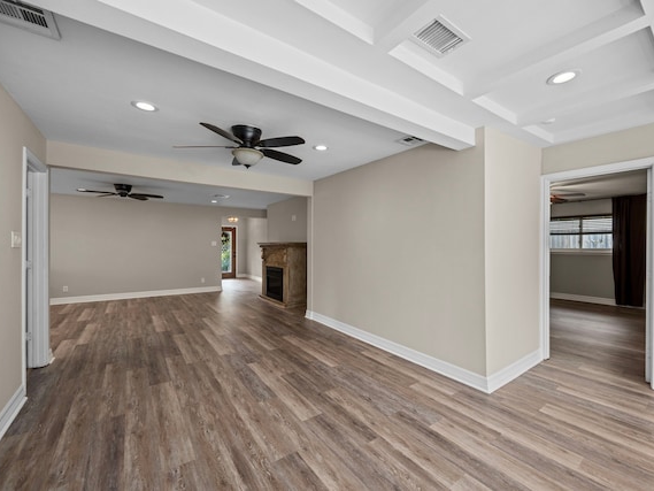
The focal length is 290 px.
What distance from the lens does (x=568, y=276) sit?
269 inches

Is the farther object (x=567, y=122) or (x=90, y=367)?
(x=90, y=367)

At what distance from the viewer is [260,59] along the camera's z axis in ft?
4.96

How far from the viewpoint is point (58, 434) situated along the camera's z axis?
2.09 m

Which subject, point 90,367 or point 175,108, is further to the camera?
point 90,367

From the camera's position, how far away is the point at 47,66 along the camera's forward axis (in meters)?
1.86

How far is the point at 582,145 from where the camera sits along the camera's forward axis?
2.93 metres

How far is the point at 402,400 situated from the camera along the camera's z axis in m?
2.49

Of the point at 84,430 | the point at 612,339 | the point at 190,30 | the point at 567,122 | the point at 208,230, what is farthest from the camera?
the point at 208,230

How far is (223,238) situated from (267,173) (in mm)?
7981

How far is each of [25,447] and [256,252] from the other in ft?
31.2

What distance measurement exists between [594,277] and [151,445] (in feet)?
27.8

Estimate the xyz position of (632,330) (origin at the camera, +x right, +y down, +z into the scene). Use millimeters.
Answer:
(4648, 1290, 4355)

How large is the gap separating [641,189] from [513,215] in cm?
476

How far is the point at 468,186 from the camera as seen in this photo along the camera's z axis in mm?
2781

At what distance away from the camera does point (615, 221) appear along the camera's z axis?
6185mm

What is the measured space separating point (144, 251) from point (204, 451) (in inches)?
263

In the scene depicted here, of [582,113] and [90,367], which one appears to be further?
[90,367]

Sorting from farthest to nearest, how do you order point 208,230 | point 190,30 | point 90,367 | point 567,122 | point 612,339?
point 208,230
point 612,339
point 90,367
point 567,122
point 190,30

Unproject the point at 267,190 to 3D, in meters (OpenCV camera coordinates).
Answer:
(-0.94, -0.88, 4.71)

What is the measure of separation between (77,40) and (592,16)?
267 cm

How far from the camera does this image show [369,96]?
6.44 ft

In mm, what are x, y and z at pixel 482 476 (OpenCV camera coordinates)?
(889, 1321, 1663)
